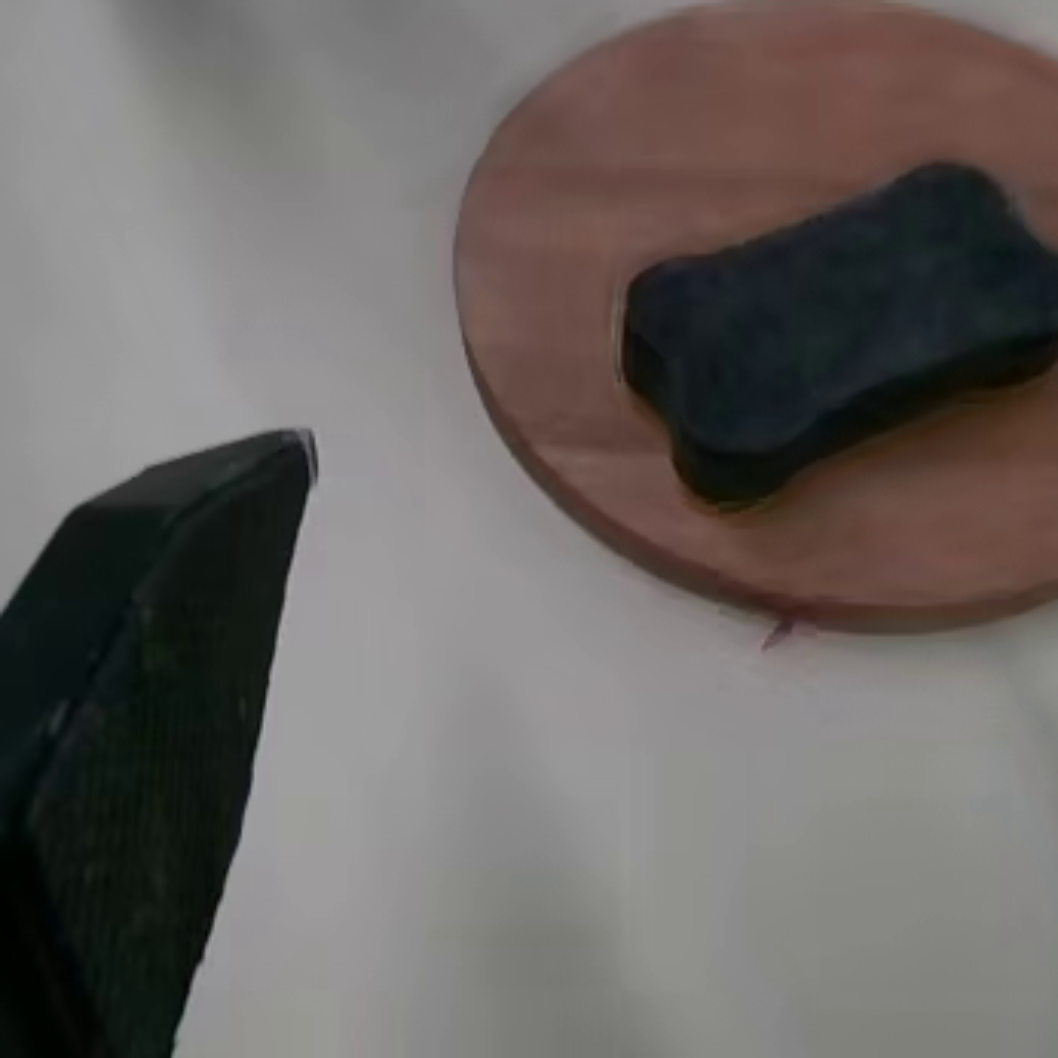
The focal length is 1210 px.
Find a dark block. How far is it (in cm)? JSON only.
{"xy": [781, 347], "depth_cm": 18.0}
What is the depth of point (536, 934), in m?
0.156
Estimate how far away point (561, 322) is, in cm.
20.7
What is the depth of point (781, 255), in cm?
19.1
